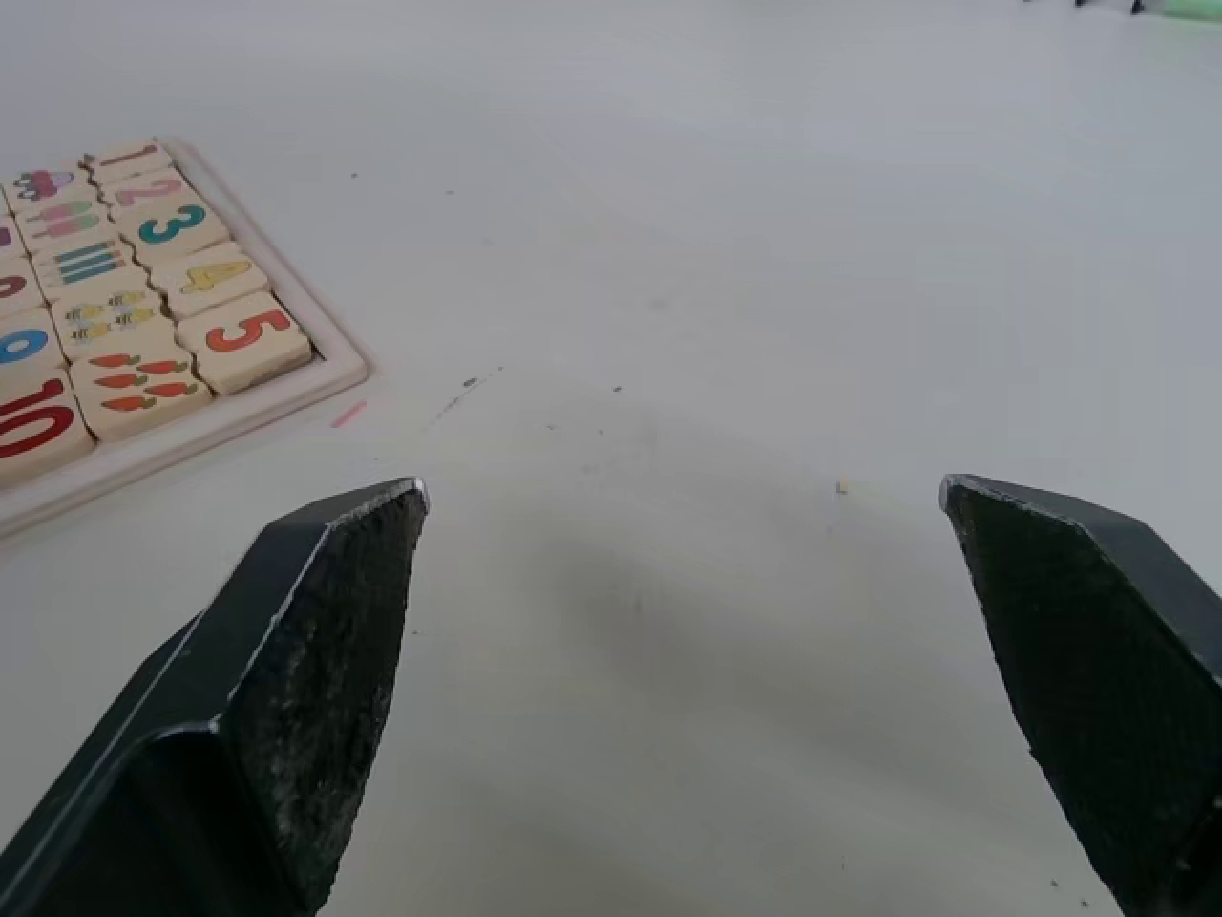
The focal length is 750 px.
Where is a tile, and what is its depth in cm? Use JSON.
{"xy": [243, 342], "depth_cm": 20.3}
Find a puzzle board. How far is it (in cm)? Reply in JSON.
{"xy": [163, 333], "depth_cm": 21.0}
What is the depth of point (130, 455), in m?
0.18
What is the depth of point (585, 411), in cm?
18.7
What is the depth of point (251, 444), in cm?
18.4
